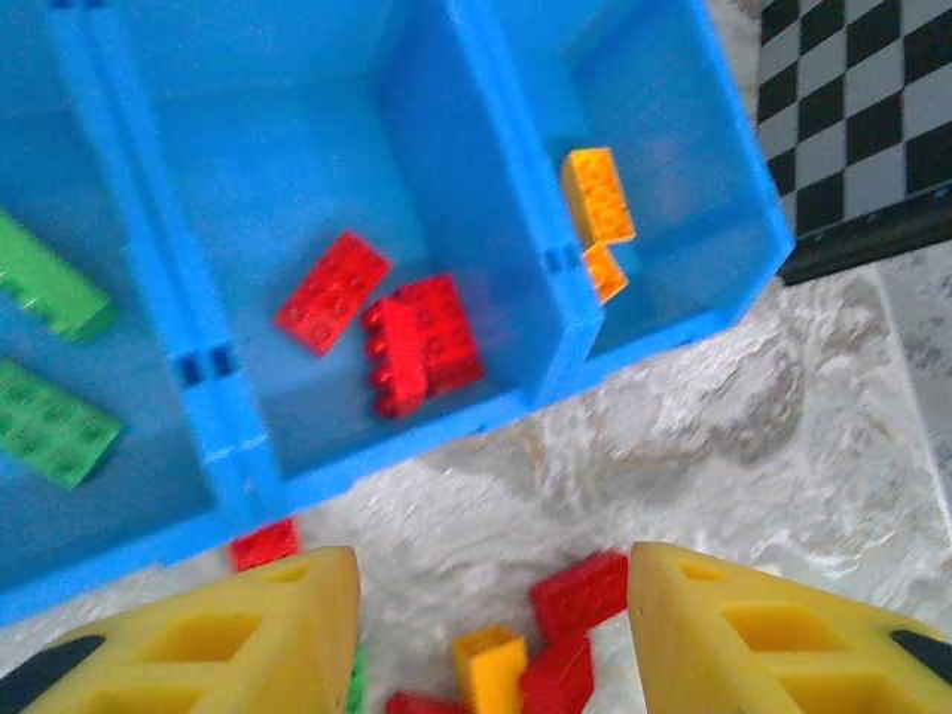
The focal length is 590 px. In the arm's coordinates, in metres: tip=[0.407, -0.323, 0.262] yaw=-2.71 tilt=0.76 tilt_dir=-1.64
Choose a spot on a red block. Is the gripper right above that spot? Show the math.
Red block: pixel (351, 268)
Spot straight below the gripper: (302, 508)
Error right in the image ≈ 0.015 m
Error up in the image ≈ 0.125 m
Image right, in the arm's axes = (cos(yaw), sin(yaw)) = (cos(-2.71), sin(-2.71)) = (-0.908, -0.418)
Image up, in the arm's axes = (-sin(yaw), cos(yaw)) = (0.418, -0.908)
Move = error right · image right + error up · image up = 0.015 · (-0.908, -0.418) + 0.125 · (0.418, -0.908) = (0.039, -0.120) m
Goal = tip + move = (0.407, -0.323) + (0.039, -0.120) = (0.446, -0.443) m
Length of the move = √(0.039² + (-0.120)²) = 0.126 m
Lined up (within 0.02 m)? 0.126 ≥ 0.02, so no
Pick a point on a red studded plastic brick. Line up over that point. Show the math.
Red studded plastic brick: pixel (557, 684)
Spot straight below the gripper: (302, 508)
Error right in the image ≈ 0.123 m
Error up in the image ≈ -0.086 m
Image right, in the arm's axes = (cos(yaw), sin(yaw)) = (cos(-2.71), sin(-2.71)) = (-0.908, -0.418)
Image up, in the arm's axes = (-sin(yaw), cos(yaw)) = (0.418, -0.908)
Move = error right · image right + error up · image up = 0.123 · (-0.908, -0.418) + (-0.086) · (0.418, -0.908) = (-0.148, 0.027) m
Goal = tip + move = (0.407, -0.323) + (-0.148, 0.027) = (0.259, -0.296) m
Length of the move = √((-0.148)² + 0.027²) = 0.150 m
Lined up before moving (within 0.02 m)? 0.150 ≥ 0.02, so no
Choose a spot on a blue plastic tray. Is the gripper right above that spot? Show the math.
Blue plastic tray: pixel (194, 145)
Spot straight below the gripper: (302, 508)
Error right in the image ≈ -0.070 m
Error up in the image ≈ 0.188 m
Image right, in the arm's axes = (cos(yaw), sin(yaw)) = (cos(-2.71), sin(-2.71)) = (-0.908, -0.418)
Image up, in the arm's axes = (-sin(yaw), cos(yaw)) = (0.418, -0.908)
Move = error right · image right + error up · image up = -0.070 · (-0.908, -0.418) + 0.188 · (0.418, -0.908) = (0.142, -0.141) m
Goal = tip + move = (0.407, -0.323) + (0.142, -0.141) = (0.549, -0.464) m
Length of the move = √(0.142² + (-0.141)²) = 0.200 m
Lined up (within 0.02 m)? 0.200 ≥ 0.02, so no
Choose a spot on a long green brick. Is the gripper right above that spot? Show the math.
Long green brick: pixel (40, 281)
Spot straight below the gripper: (302, 508)
Error right in the image ≈ -0.119 m
Error up in the image ≈ 0.097 m
Image right, in the arm's axes = (cos(yaw), sin(yaw)) = (cos(-2.71), sin(-2.71)) = (-0.908, -0.418)
Image up, in the arm's axes = (-sin(yaw), cos(yaw)) = (0.418, -0.908)
Move = error right · image right + error up · image up = -0.119 · (-0.908, -0.418) + 0.097 · (0.418, -0.908) = (0.149, -0.038) m
Goal = tip + move = (0.407, -0.323) + (0.149, -0.038) = (0.556, -0.361) m
Length of the move = √(0.149² + (-0.038)²) = 0.154 m
Lined up (within 0.02 m)? 0.154 ≥ 0.02, so no
